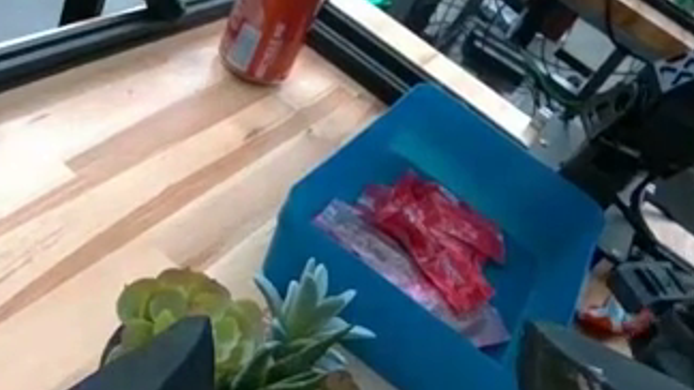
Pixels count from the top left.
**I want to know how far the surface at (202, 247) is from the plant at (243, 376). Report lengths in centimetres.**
About 18.3 cm.

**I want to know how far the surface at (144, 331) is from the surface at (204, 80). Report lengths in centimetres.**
About 33.0 cm.

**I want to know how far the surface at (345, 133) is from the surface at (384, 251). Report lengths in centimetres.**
About 15.4 cm.

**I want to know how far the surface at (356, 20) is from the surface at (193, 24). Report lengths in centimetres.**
About 22.2 cm.

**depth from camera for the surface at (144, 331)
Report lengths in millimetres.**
About 281 mm.

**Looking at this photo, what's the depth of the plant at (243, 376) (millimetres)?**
About 264 mm.

